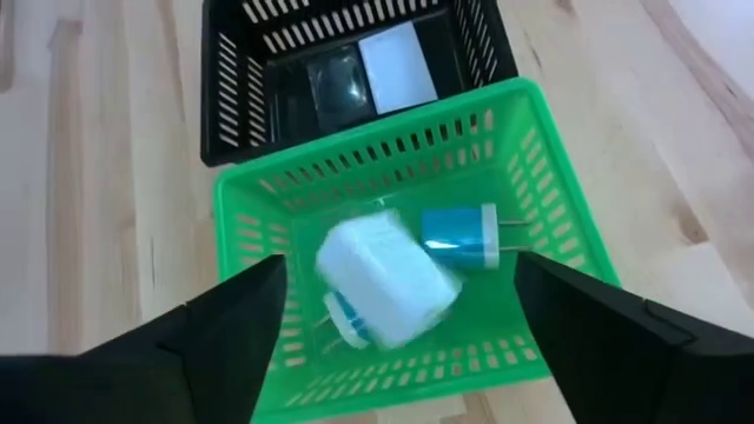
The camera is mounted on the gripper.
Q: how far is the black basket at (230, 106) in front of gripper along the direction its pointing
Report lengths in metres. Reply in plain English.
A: Estimated 0.13 metres.
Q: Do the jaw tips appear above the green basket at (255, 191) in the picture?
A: No.
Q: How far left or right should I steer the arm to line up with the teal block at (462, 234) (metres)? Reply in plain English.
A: Around 0.03 metres to the right.
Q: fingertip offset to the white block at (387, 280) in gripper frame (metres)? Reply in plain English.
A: It needs 0.01 metres to the left, 0.03 metres down and 0.05 metres forward.
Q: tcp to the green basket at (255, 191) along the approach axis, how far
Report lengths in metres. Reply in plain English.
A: That'd be 0.09 metres.
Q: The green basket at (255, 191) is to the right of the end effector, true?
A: no
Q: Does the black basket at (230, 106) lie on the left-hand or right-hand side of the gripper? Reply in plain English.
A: Left, no doubt.
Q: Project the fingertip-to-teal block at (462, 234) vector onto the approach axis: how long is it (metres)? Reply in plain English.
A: Roughly 0.06 metres ahead of the tips.
